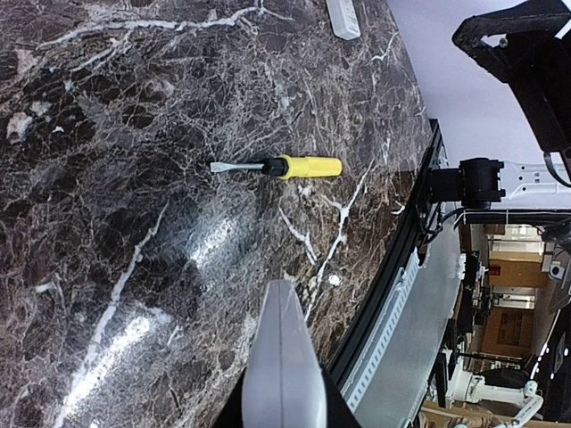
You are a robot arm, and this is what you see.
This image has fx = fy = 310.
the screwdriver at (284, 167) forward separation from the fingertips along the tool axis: 6.3 inches
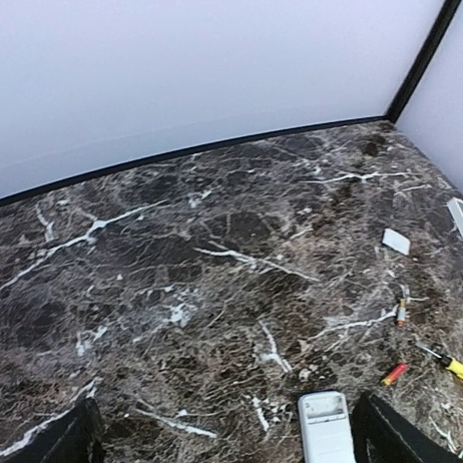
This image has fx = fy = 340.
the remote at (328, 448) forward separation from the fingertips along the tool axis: 4.8 inches
